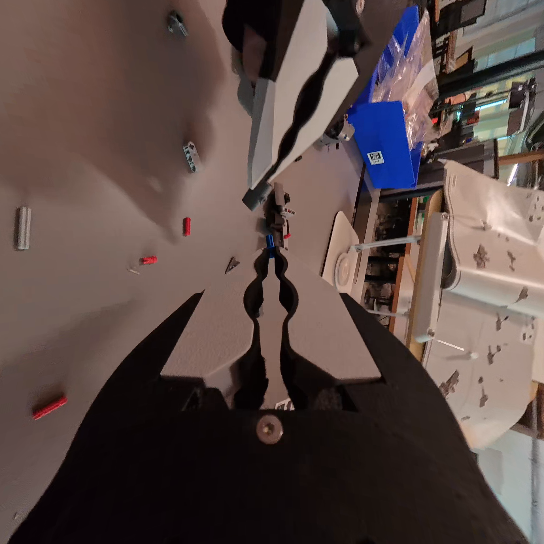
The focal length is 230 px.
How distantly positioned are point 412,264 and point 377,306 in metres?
2.43

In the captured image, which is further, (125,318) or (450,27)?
(450,27)

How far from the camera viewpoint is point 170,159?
192mm

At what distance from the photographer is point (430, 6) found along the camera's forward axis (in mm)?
2979

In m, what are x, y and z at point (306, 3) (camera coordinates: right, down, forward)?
(0.017, -0.132, 0.112)

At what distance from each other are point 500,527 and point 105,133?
0.782 ft

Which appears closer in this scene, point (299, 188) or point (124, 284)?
point (124, 284)

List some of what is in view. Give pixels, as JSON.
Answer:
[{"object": "blue pin", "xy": [270, 242]}]

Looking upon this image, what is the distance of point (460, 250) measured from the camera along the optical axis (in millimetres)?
354

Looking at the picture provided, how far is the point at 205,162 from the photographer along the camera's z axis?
21.9cm

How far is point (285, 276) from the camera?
10.5cm

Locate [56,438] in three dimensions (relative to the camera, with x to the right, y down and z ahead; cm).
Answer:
(-14.0, 10.8, 14.8)

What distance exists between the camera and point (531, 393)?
1.214 feet

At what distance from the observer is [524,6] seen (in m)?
4.60

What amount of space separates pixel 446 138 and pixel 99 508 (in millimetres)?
3678

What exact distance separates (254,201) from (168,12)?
0.550ft

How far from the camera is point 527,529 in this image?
159.39 inches
